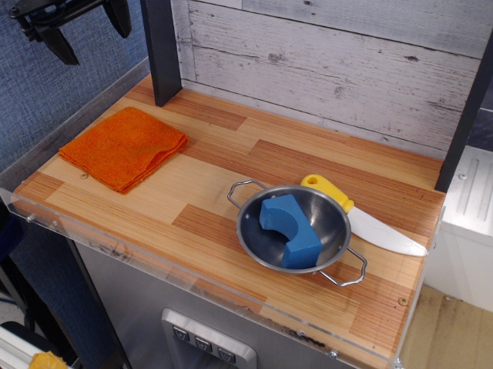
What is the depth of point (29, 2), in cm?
38.4
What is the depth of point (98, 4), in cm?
41.3
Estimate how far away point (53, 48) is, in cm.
40.7
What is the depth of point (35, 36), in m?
0.400
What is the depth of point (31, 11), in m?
0.379
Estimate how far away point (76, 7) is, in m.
0.403
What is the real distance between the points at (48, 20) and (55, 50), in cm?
2.5
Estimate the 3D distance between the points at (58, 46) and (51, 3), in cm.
3.9
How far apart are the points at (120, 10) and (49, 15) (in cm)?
6.0
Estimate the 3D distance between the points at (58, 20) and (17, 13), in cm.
3.4
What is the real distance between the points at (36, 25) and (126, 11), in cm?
7.9
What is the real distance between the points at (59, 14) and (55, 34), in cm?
1.8
